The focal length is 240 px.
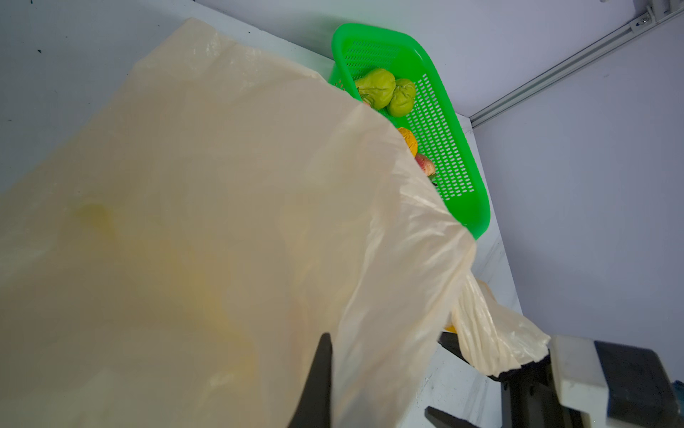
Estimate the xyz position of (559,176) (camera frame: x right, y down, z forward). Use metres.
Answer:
(0.591, -0.086, 0.634)

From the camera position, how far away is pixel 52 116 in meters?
0.229

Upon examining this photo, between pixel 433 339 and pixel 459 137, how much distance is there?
486 millimetres

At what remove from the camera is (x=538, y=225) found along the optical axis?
2.200 feet

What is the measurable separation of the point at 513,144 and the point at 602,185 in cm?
22.0

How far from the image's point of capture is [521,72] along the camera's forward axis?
0.626m

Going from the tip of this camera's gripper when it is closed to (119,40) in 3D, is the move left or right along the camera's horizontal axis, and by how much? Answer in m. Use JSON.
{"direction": "left", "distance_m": 0.248}

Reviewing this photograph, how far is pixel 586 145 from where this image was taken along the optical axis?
592mm

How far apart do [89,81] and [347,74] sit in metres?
0.290

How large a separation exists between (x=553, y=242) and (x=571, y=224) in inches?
2.28

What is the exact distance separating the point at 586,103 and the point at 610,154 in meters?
0.130

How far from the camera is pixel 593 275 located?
1.917 feet

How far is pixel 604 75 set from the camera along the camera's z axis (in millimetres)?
568

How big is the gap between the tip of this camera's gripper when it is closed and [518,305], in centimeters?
76.8

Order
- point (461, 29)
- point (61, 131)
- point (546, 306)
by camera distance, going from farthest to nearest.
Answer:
point (546, 306), point (461, 29), point (61, 131)

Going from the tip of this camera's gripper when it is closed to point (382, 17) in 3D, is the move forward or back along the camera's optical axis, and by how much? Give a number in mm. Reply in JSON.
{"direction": "forward", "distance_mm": 333}

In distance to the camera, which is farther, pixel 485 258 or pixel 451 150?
pixel 485 258

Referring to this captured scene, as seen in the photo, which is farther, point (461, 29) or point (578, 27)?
point (578, 27)

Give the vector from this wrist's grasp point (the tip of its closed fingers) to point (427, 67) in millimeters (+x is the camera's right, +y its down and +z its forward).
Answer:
(182, -317, 382)

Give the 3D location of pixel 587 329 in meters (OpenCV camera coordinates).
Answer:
(0.620, 0.271, 0.590)

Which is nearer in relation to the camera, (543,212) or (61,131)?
(61,131)

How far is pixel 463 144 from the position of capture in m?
0.478

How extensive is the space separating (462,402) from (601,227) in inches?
20.22

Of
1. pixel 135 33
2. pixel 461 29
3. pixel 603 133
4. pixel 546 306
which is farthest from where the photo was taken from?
pixel 546 306

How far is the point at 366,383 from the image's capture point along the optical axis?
6.9cm

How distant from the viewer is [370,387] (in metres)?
0.069

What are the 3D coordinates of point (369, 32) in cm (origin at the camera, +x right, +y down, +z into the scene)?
(5.5, -27.0, 39.1)
